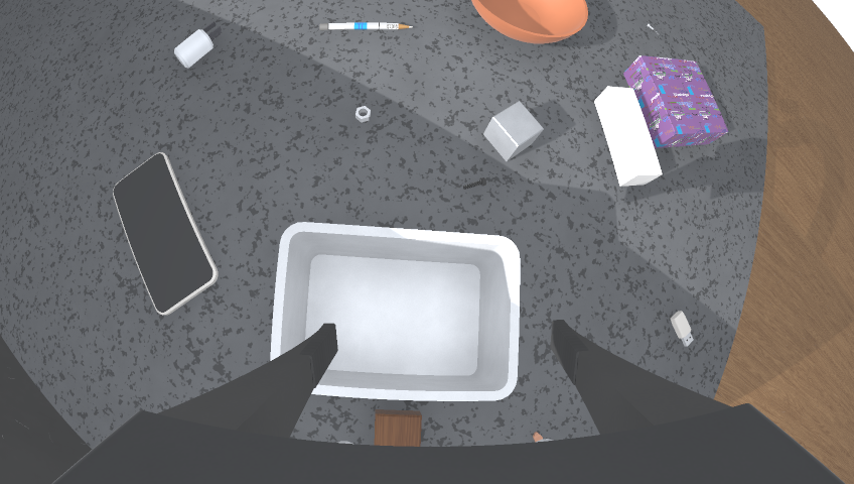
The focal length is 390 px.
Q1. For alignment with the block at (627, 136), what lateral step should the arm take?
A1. Right 184 millimeters.

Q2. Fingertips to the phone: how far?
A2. 284 millimeters.

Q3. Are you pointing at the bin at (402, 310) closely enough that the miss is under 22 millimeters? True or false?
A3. False.

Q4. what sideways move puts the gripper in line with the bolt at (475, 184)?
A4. Right 29 millimeters.

